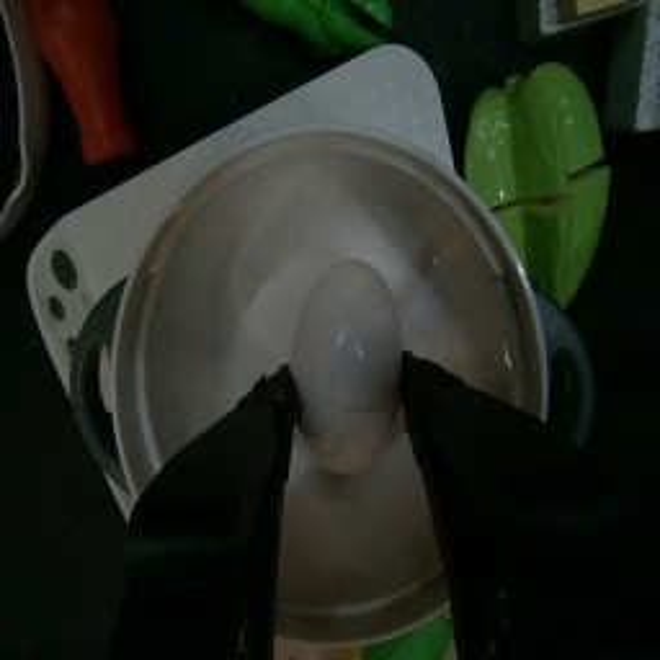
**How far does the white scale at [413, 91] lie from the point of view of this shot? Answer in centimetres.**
approx. 14.3 cm

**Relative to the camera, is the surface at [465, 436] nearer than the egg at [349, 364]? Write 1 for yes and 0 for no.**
1

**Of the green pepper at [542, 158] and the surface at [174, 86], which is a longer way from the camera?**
the surface at [174, 86]

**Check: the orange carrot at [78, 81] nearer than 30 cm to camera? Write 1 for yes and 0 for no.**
1

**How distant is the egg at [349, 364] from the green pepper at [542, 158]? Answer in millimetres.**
approx. 87 mm

